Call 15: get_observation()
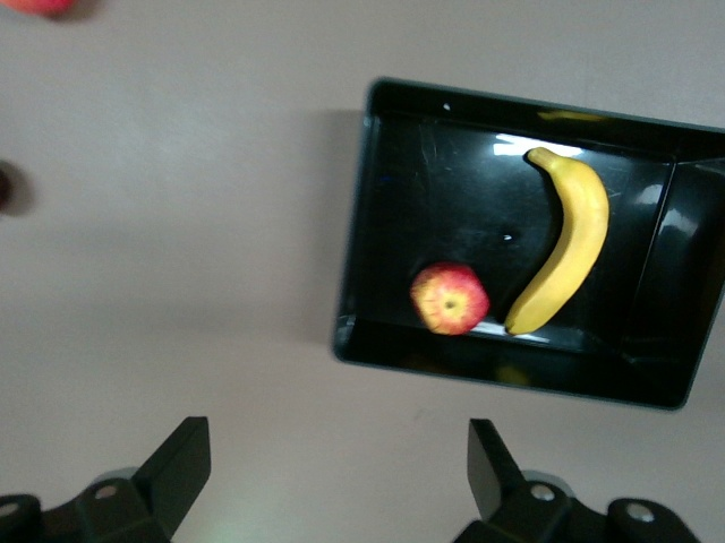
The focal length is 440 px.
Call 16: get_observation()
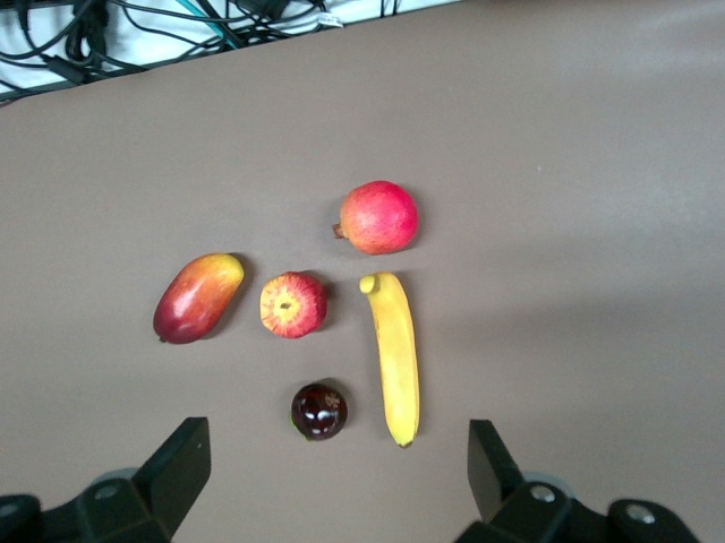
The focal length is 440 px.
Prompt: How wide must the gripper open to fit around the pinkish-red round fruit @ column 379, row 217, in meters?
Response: 0.077

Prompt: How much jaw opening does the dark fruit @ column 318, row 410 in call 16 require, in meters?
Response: 0.059

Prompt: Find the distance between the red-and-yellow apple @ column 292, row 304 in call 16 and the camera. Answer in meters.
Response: 0.437

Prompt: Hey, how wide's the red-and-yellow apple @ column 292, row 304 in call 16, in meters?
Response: 0.067

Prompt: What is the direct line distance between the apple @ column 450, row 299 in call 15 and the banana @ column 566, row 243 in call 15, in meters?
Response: 0.130

